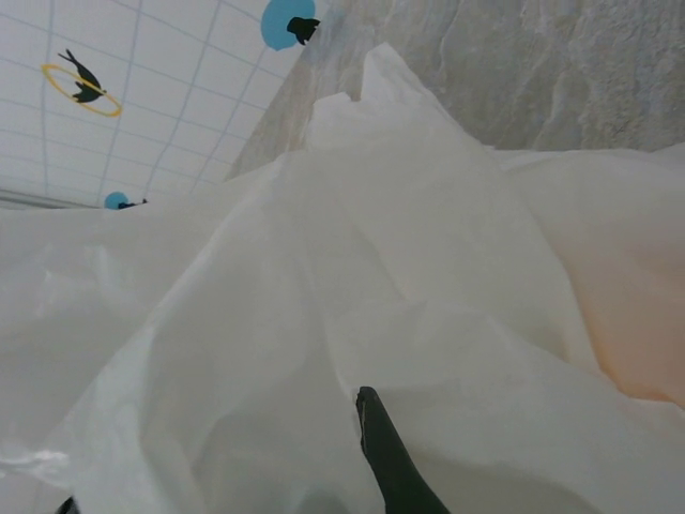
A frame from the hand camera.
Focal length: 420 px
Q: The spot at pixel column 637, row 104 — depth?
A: 18.5 cm.
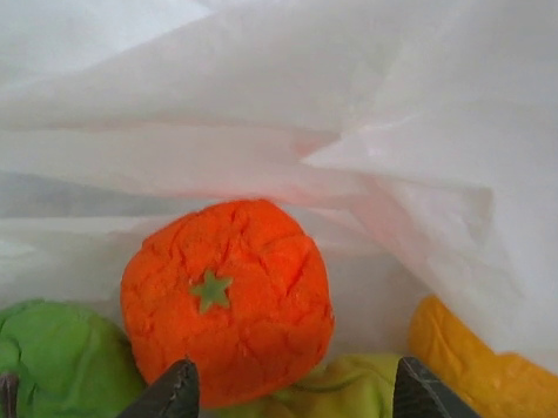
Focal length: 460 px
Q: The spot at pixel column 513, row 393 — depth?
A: 13.5 cm.
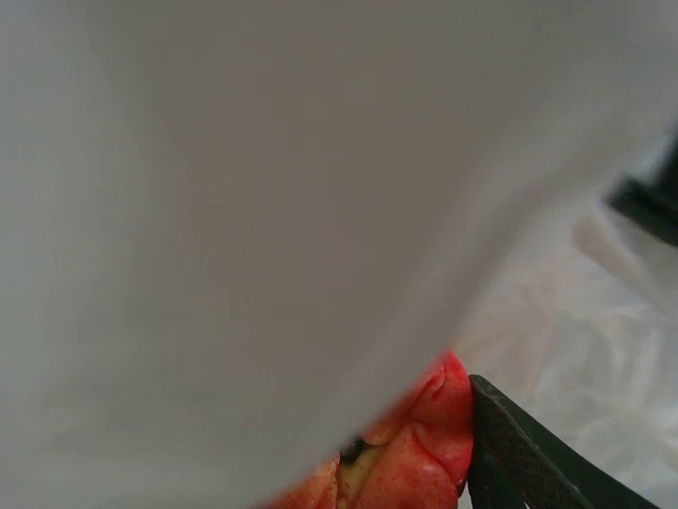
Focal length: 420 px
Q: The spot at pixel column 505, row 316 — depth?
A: 27.6 cm.
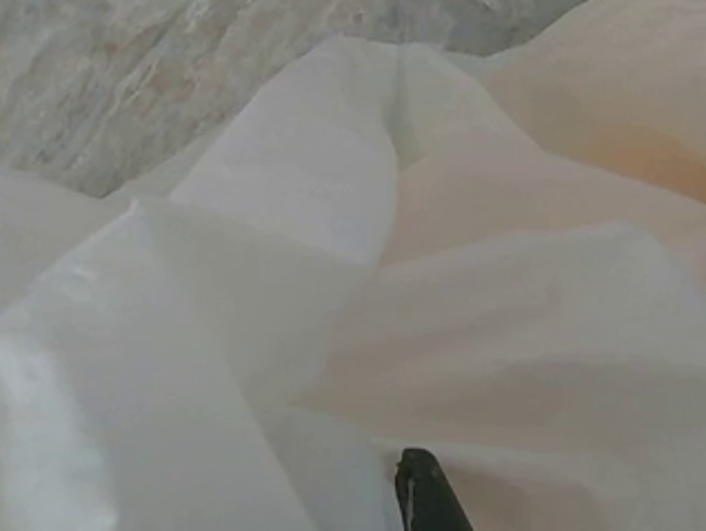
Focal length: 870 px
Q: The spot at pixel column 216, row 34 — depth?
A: 42.5 cm.
